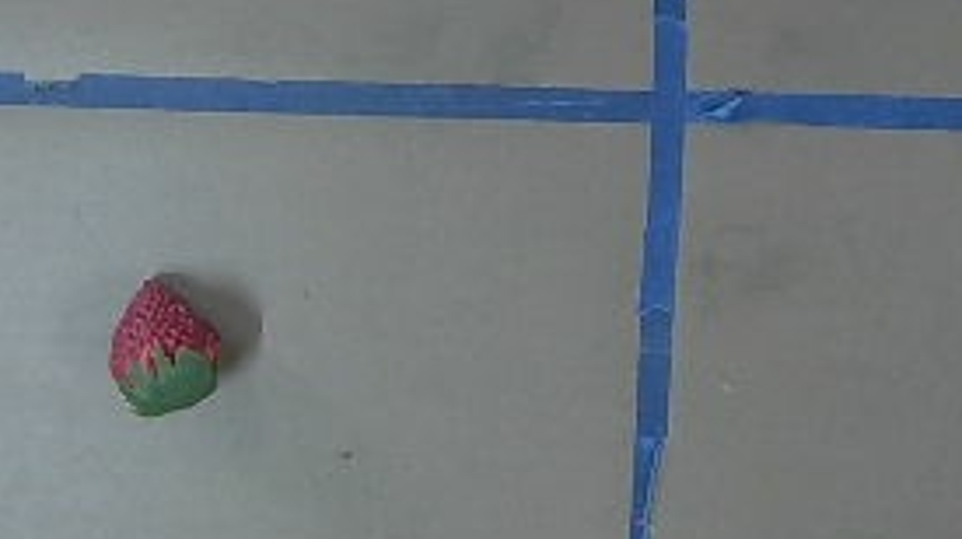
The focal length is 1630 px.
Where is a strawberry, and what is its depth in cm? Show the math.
Location: (162, 344)
Opposite edges: (123, 317), (204, 398)
Apparent size = √((204 - 123)² + (398 - 317)²) = 115 px
Actual size ≈ 3.3 cm
Depth = focal length · actual size / apparent size = 1630 · 3.3 / 115 = 46.8 cm
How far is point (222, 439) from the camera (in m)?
0.489
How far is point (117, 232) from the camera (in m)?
0.481
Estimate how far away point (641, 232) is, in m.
0.484
